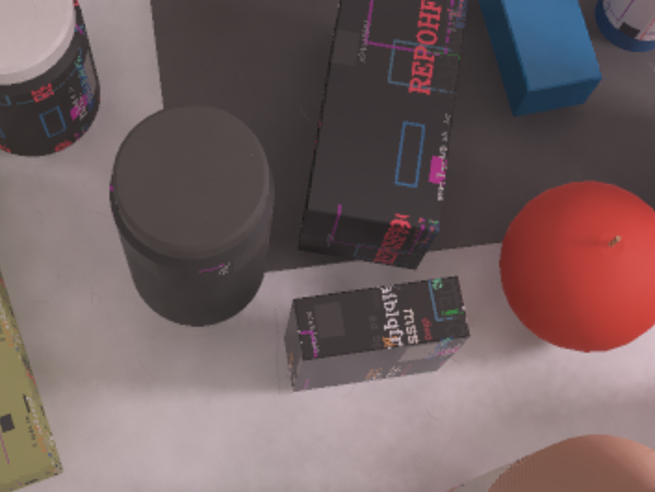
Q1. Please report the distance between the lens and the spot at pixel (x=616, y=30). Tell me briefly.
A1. Maybe 64.4 cm.

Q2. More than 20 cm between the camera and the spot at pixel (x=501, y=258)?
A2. Yes

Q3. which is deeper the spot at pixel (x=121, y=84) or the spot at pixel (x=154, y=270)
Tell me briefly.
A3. The spot at pixel (x=121, y=84), by depth.

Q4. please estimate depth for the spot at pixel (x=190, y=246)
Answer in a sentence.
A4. That's 46.2 cm.

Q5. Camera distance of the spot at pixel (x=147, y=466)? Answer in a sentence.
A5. It's about 57.2 cm away.

